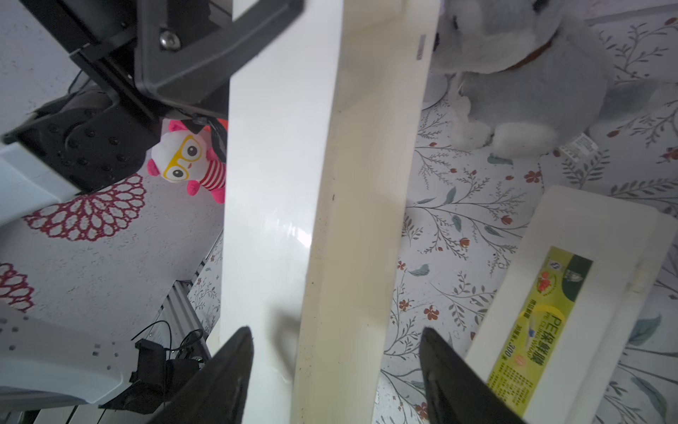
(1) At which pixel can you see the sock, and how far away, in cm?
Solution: I don't see the sock anywhere in the frame.
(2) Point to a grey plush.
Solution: 531,73
